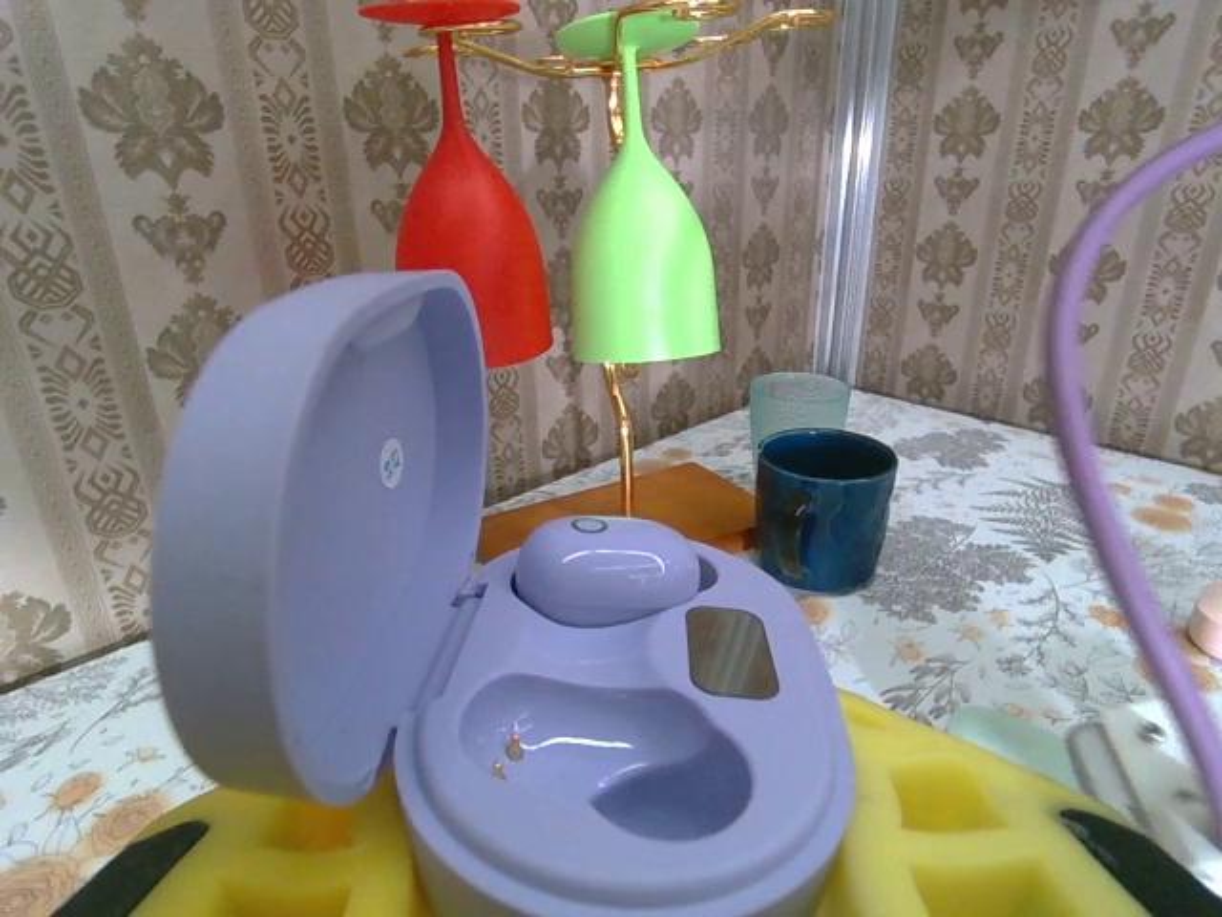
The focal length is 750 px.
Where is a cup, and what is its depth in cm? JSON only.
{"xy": [825, 482], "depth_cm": 44.6}
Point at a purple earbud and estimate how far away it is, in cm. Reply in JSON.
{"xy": [592, 572], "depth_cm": 8.1}
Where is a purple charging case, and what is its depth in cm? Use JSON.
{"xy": [652, 765], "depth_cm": 6.5}
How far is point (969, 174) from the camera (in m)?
0.785
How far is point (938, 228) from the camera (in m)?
0.824
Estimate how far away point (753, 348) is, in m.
0.847
